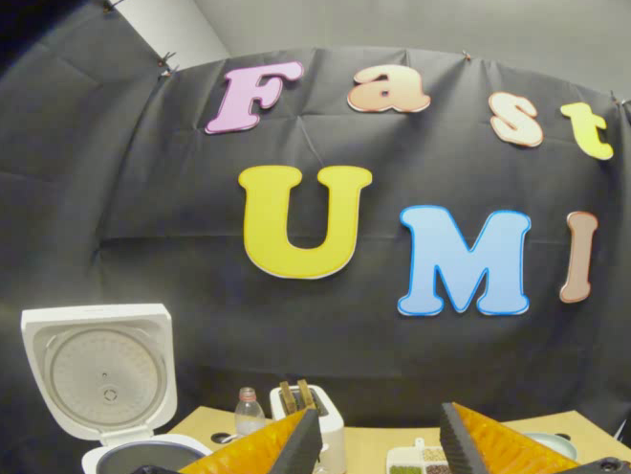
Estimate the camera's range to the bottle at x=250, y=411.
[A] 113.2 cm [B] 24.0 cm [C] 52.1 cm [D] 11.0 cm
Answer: C
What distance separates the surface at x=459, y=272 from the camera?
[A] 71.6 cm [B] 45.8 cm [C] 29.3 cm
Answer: A
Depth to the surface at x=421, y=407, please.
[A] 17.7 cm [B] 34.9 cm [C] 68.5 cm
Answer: C
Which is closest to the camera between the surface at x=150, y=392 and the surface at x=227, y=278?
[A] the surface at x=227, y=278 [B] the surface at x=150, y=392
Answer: B
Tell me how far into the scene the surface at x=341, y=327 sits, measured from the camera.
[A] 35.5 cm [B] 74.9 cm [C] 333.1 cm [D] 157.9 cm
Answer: B
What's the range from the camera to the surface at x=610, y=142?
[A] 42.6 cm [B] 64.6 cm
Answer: B
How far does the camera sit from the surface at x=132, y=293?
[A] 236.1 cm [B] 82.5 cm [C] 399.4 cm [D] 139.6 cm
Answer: B
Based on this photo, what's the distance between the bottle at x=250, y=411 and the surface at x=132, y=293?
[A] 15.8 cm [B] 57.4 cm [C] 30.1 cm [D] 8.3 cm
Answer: B
